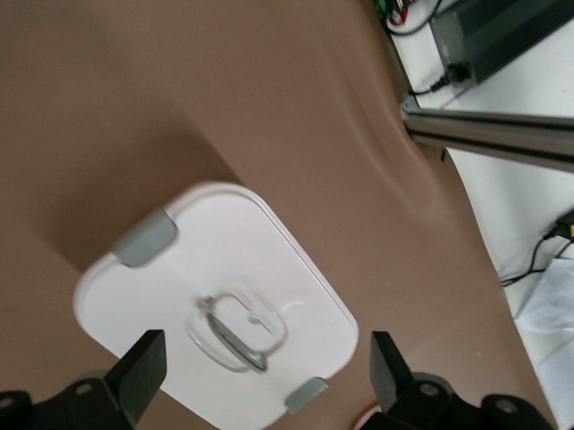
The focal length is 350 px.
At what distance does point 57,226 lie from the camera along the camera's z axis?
0.462 m

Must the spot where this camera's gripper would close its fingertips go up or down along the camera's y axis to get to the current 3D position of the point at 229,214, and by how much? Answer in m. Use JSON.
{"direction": "up", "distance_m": 0.067}

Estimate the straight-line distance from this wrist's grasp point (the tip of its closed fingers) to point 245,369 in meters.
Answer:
0.308

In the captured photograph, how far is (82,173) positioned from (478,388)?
3.217 feet

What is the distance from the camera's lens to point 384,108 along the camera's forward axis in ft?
1.788

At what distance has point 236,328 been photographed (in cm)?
41.7

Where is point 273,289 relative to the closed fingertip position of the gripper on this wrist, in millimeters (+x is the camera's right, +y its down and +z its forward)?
(-9, 23, 251)

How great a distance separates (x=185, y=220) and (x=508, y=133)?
35.8 cm

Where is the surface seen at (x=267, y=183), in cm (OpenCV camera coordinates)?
(-3.4, -5.4, 53.0)

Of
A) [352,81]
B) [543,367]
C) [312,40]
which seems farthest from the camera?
[543,367]

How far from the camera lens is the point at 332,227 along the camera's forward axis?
0.589 meters

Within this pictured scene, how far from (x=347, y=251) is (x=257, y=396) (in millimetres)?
277

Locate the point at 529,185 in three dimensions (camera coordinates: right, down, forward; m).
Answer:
(0.488, -0.067, 0.701)

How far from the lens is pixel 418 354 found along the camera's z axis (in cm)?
75.7

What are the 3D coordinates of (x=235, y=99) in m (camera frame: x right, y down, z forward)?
(-0.075, -0.164, 0.479)

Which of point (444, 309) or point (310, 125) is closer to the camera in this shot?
point (310, 125)

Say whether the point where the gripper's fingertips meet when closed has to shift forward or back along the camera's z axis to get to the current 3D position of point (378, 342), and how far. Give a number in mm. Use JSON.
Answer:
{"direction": "back", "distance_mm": 26}

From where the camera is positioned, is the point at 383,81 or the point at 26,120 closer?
the point at 26,120

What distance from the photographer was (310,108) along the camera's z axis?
51.3cm

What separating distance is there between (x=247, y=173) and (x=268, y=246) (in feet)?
0.533

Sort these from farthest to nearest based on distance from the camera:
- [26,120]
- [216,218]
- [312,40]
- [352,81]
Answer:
[352,81] → [312,40] → [26,120] → [216,218]

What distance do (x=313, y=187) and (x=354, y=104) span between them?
14.2cm

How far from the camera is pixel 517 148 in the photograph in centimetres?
37.4

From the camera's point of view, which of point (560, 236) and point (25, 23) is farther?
point (560, 236)

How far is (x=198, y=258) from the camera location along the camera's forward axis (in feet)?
1.229

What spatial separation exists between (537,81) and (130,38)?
677mm

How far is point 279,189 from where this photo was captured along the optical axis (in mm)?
539
